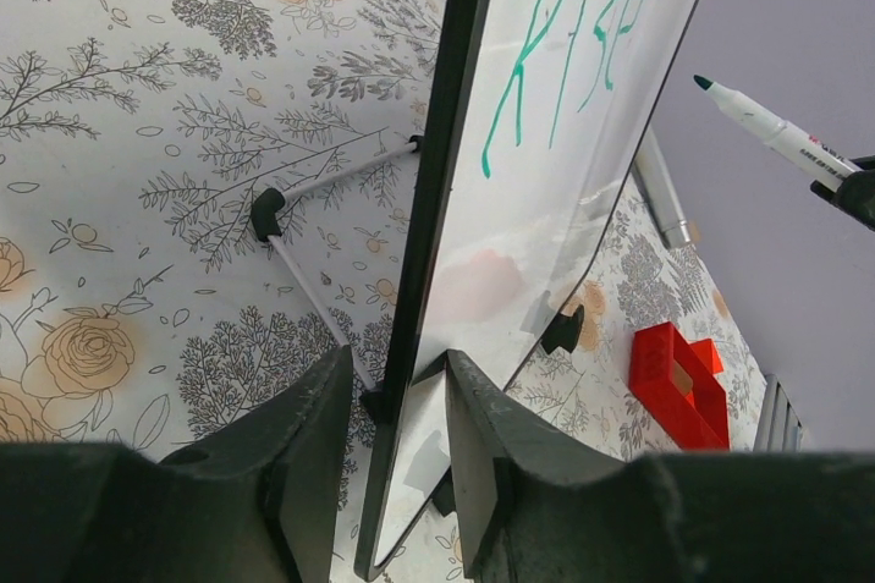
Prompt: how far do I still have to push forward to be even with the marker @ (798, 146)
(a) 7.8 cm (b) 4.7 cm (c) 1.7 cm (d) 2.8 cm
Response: a

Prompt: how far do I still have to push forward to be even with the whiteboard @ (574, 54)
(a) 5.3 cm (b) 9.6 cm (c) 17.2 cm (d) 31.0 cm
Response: a

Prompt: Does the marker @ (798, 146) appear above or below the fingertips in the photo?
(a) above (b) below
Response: a

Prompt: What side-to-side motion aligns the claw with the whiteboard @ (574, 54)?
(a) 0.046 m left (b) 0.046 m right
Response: b

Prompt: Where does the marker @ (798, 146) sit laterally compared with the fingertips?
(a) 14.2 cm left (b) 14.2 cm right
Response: b

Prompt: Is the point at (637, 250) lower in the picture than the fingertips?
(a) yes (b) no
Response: b

